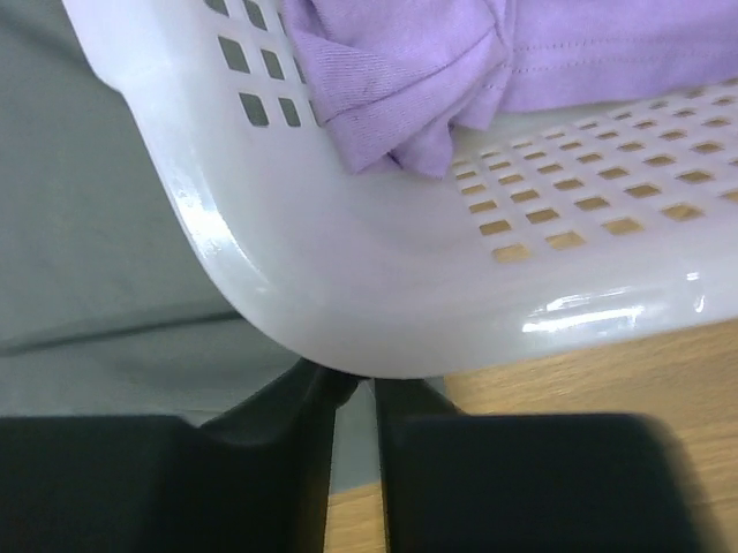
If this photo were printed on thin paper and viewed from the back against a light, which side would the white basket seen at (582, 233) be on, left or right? left
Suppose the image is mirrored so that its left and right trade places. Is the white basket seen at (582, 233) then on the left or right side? left
